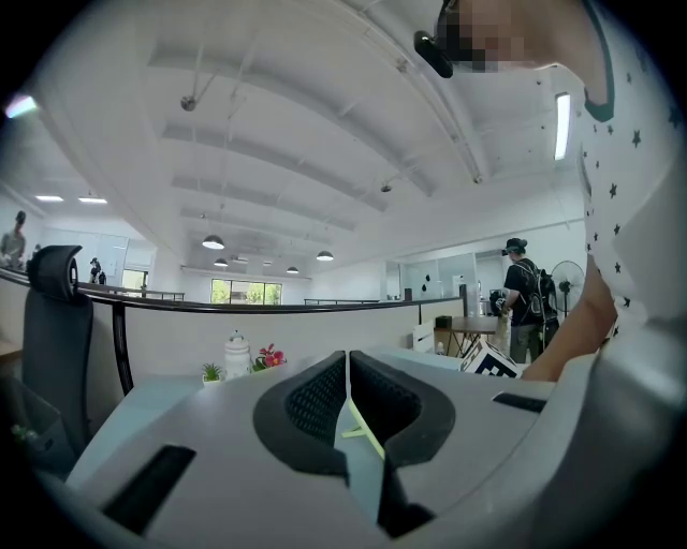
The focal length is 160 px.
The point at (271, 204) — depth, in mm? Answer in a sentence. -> The range from the camera to the point at (271, 204) is 3855 millimetres.
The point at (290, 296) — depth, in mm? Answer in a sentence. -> The range from the camera to the point at (290, 296) is 5437 millimetres.
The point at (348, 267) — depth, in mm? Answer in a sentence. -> The range from the camera to the point at (348, 267) is 5597 millimetres.
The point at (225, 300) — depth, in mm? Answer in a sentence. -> The range from the camera to the point at (225, 300) is 4671 millimetres.
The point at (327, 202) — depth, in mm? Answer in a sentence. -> The range from the camera to the point at (327, 202) is 4193 millimetres.
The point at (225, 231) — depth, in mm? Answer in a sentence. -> The range from the camera to the point at (225, 231) is 4670 millimetres.
